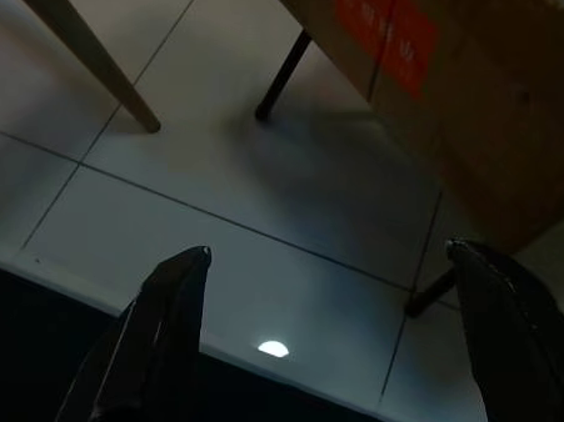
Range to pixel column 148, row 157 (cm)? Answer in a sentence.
The camera sees pixel column 148, row 157 at a depth of 90.1 centimetres.
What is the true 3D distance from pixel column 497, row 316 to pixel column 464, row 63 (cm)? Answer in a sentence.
Between pixel column 497, row 316 and pixel column 464, row 63, the distance is 29.8 centimetres.
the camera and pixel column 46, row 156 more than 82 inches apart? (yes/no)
no
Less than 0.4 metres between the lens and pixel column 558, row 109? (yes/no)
yes
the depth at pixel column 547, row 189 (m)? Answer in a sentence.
Measured from the camera, pixel column 547, row 189 is 0.341 metres away.
